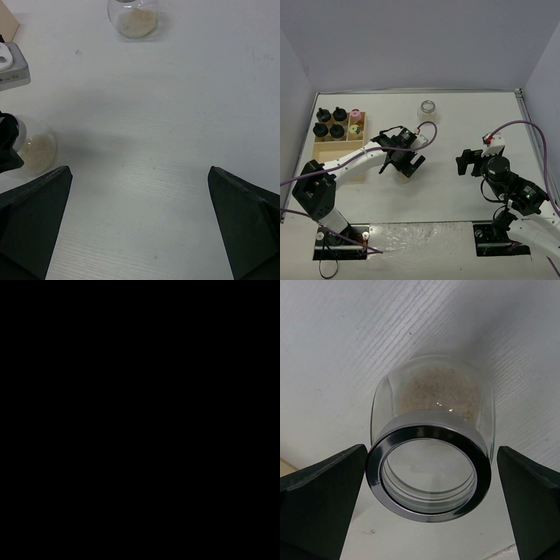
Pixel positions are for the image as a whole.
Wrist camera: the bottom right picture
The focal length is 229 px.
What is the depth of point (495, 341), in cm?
18.5
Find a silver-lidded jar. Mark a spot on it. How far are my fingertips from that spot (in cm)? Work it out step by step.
Where the fingertips would meet: at (431, 450), depth ≈ 14.9 cm
Silver-lidded jar: at (437, 396), depth ≈ 20.1 cm
Ahead = object depth - fingertip depth = 20.1 - 14.9 = 5.2 cm
Right of the fingertips ≈ 0.3 cm
Down from the fingertips ≈ -4.1 cm
Straight-line distance = √(ahead² + right² + down²) = √(5.2² + 0.3² + (-4.1)²) = 6.6 cm
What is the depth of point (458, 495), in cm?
13.5
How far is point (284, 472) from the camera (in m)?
0.245
